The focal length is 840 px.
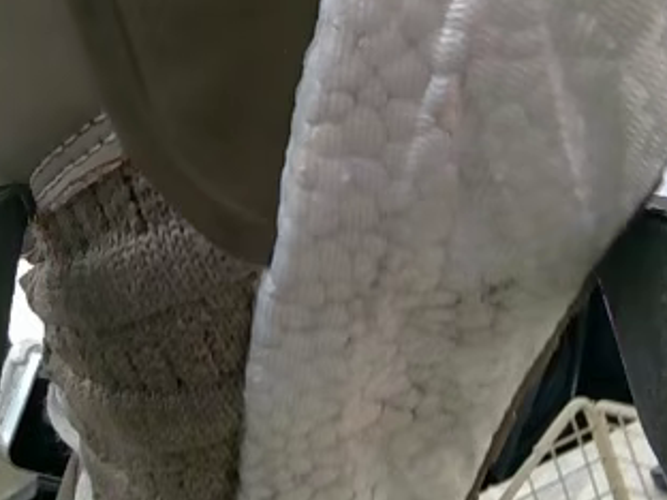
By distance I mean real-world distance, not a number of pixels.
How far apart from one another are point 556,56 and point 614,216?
22 millimetres

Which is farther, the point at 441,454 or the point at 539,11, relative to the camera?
the point at 441,454

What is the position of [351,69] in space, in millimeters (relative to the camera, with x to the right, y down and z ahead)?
(2, -16, 73)

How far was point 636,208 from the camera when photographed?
91 mm

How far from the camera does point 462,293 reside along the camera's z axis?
91mm

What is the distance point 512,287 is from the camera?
9.3 cm

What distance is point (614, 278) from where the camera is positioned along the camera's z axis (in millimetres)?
96

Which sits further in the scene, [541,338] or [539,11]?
[541,338]

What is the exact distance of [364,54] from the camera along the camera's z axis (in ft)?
0.238

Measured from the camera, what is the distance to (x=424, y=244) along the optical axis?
0.085 metres

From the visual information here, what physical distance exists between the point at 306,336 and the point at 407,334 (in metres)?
0.012

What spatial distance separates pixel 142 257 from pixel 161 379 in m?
0.017

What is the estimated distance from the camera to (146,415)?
4.20 inches

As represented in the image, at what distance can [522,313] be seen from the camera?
0.316ft

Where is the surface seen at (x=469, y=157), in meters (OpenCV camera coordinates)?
(0.013, -0.009, 0.081)

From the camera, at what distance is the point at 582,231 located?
0.090m

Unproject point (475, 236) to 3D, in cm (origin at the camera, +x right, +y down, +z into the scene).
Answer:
(1.4, -0.2, 8.7)

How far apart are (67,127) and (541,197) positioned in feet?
0.179
